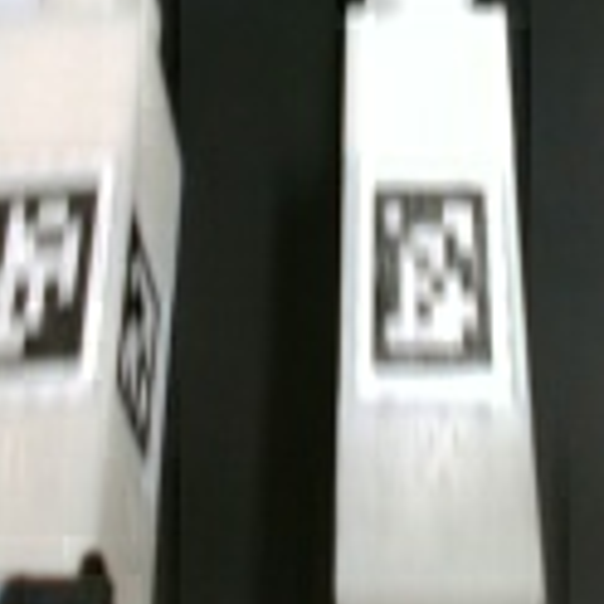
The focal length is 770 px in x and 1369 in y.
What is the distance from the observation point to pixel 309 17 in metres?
0.182

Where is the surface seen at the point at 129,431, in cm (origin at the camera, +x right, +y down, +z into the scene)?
(-2.9, 1.2, 13.7)

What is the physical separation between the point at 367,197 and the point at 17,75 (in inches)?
2.58

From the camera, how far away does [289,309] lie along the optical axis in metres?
0.161

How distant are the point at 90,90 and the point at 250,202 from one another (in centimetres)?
3.9

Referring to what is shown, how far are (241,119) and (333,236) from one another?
0.091 ft

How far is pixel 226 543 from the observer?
0.148 meters

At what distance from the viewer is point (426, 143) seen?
5.14 inches

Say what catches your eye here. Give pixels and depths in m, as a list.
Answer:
- leg (431, 289): 0.123 m

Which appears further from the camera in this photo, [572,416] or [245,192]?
[245,192]

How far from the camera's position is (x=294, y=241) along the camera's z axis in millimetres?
165

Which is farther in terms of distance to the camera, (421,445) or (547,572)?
(547,572)

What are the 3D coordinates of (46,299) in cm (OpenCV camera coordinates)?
(-4.1, 0.0, 13.1)

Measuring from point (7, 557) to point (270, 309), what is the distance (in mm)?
59

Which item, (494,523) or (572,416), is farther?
(572,416)

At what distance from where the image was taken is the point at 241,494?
0.150 m

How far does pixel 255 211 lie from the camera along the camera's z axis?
16.8cm

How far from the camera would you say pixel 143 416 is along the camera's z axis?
145mm
